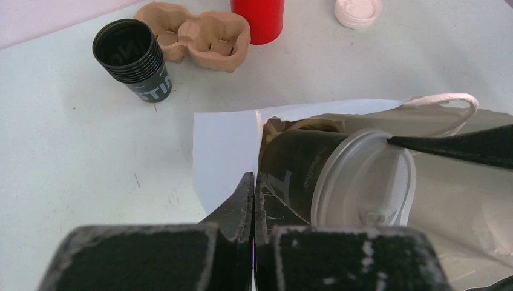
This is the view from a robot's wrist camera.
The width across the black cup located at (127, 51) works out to 8.4cm.
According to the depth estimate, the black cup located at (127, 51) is 43.0cm from the camera.
